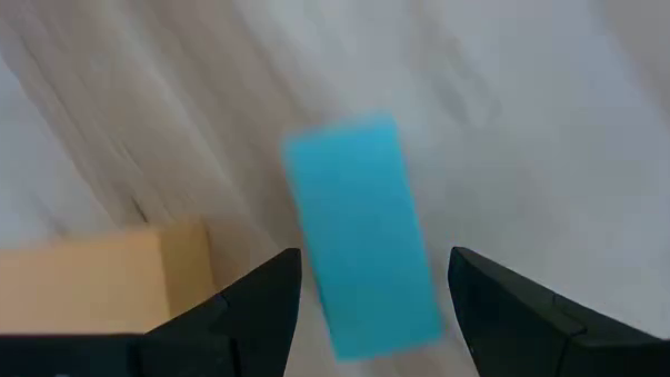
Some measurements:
> For a viewer looking at a mirror reflection of this photo, which item sits on the left-hand side, the pale wood block at column 110, row 284 or the light blue block at column 345, row 167? Answer in JSON.
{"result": "the light blue block"}
> Dragging the mouse pointer from the pale wood block at column 110, row 284 to the light blue block at column 345, row 167 in this image, which way would it move, right or left? Answer in JSON.
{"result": "right"}
> Suppose the gripper picks items starting from the bottom of the frame and working up. Which of the light blue block at column 345, row 167 or the pale wood block at column 110, row 284 does it pick first? Answer in JSON.
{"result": "the pale wood block"}
